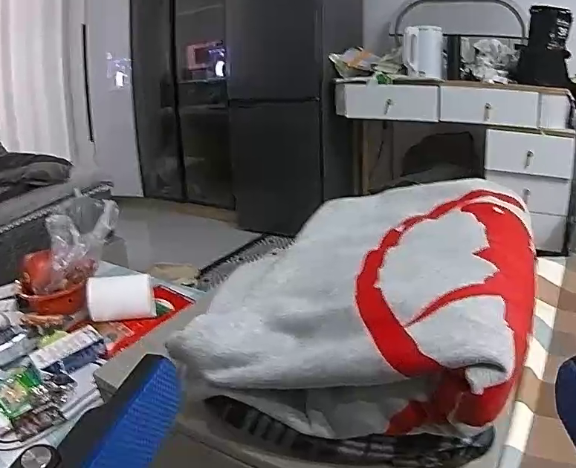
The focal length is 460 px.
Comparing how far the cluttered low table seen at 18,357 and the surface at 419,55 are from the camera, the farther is the surface at 419,55.
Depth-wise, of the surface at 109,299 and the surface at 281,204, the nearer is the surface at 109,299.
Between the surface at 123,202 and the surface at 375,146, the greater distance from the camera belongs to the surface at 123,202.
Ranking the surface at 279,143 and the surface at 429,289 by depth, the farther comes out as the surface at 279,143.
